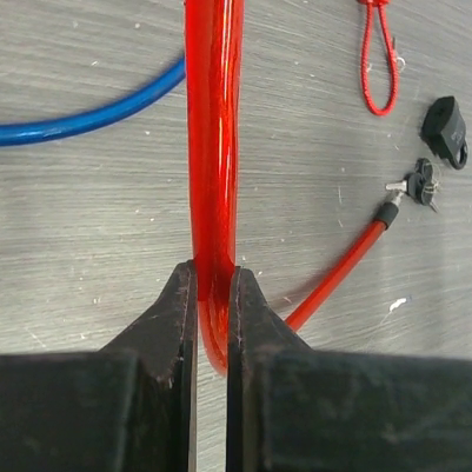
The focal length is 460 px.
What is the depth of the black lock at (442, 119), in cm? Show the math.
True size ~ 7.0 cm
Edges: (440, 98), (446, 159)
Size in the image = sqrt((446 - 440)**2 + (159 - 98)**2) = 61 px
Depth = focal length * true size / size in the image = 460 * 7.0 / 61 = 52.8 cm
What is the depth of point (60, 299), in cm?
27.4
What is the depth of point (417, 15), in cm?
51.6
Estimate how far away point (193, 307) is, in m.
0.11
